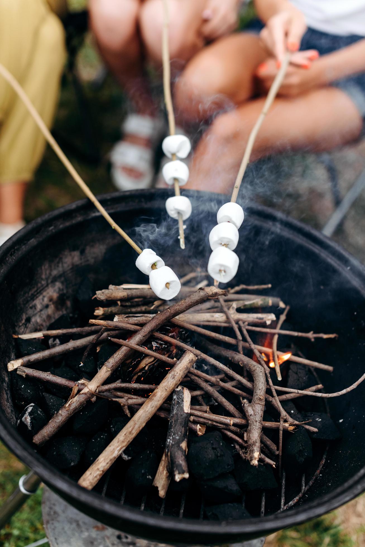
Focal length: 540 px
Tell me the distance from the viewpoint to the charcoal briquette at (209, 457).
Roughly 22.1 in.

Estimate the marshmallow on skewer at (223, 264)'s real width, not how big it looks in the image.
Roughly 1.2 in.

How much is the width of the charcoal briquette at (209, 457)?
Roughly 2.0 in.

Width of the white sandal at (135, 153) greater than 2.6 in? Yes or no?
Yes.

